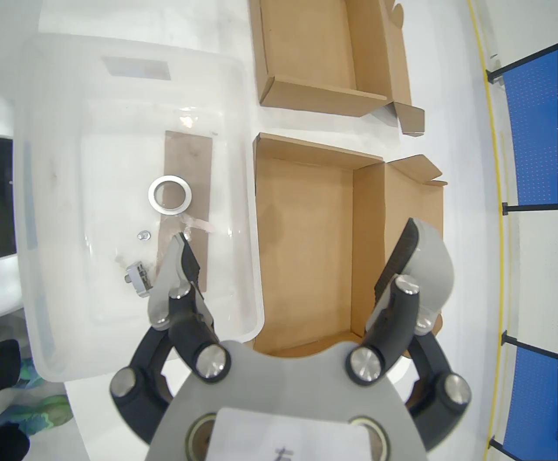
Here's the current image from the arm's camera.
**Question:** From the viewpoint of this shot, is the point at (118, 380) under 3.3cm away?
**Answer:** No.

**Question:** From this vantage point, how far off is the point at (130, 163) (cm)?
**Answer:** 25.2cm.

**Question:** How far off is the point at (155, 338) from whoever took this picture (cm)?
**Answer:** 7.9cm.

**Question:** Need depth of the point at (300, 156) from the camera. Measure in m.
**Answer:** 0.316m.

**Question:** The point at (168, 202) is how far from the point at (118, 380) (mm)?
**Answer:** 241mm.

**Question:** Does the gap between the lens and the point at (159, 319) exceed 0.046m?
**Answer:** Yes.

